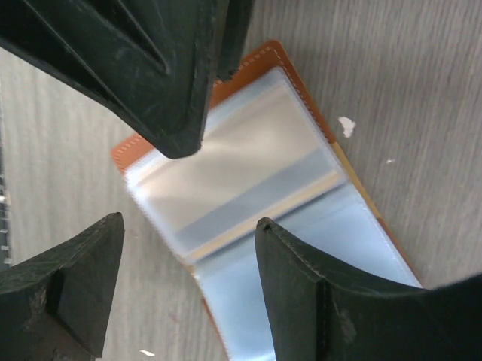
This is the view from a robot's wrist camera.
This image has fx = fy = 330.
remaining gripper advance to the card holder seen at (x=269, y=169) (millimeters) ... 23
the card holder seen at (x=269, y=169) lateral side vs the fingertips ... right
